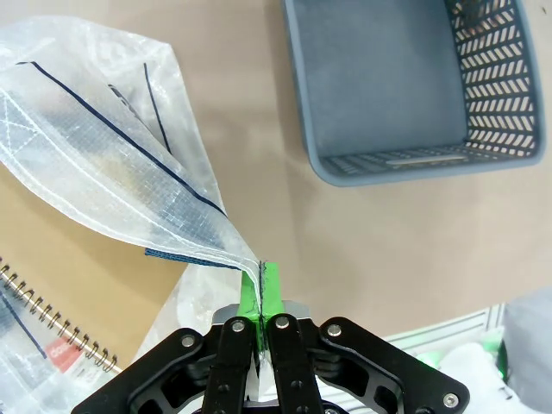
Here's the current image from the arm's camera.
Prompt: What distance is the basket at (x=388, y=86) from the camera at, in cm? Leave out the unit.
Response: 32.0

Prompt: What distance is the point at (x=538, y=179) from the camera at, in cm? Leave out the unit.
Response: 34.6

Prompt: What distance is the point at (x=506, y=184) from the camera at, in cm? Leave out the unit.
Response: 34.6

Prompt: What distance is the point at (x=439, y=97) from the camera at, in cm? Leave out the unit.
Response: 32.2

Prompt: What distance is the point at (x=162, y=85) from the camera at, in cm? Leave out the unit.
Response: 29.8

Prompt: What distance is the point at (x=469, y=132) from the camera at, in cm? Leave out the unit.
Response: 33.0

